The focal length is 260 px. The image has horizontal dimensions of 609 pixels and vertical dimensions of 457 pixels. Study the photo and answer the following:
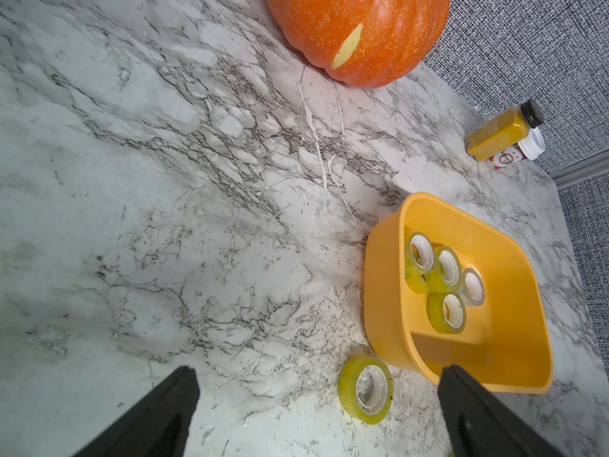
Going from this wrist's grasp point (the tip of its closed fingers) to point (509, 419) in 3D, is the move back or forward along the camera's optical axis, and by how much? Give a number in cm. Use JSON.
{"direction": "back", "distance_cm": 3.1}

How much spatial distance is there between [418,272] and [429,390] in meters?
0.117

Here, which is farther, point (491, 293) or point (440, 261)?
point (491, 293)

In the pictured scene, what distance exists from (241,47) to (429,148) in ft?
0.961

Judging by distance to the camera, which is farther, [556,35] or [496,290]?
[556,35]

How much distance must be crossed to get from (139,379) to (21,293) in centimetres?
7.7

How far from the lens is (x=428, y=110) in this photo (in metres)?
0.422

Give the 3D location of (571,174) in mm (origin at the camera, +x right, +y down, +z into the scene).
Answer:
(685, -129, 631)

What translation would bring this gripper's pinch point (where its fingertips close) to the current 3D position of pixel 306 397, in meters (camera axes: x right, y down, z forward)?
(-0.002, 0.072, 0.104)

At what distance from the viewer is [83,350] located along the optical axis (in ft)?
0.490

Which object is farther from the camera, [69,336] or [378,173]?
[378,173]

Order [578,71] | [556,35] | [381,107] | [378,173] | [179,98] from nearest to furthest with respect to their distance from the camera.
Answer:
[179,98], [378,173], [381,107], [556,35], [578,71]

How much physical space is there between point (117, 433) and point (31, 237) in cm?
14.8

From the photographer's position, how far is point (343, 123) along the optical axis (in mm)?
311

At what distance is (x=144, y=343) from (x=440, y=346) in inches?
11.23

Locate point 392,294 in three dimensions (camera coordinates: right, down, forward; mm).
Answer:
(70, 50, 200)

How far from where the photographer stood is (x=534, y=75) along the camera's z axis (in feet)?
1.582

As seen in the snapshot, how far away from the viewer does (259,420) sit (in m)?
0.179

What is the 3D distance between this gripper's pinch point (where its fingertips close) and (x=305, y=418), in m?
0.130

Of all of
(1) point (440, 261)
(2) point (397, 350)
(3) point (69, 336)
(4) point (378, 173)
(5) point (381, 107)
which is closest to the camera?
(3) point (69, 336)

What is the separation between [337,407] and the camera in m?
0.207

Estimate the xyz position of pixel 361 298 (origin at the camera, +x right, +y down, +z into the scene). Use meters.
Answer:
(0.058, 0.066, 0.251)

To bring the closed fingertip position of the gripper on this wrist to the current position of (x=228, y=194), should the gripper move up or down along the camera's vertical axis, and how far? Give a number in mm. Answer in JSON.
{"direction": "up", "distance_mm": 78}

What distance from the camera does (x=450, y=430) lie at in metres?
0.082

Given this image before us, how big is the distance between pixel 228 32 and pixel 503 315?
0.445m

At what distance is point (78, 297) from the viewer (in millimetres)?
155

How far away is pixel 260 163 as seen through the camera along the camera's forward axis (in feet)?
0.788
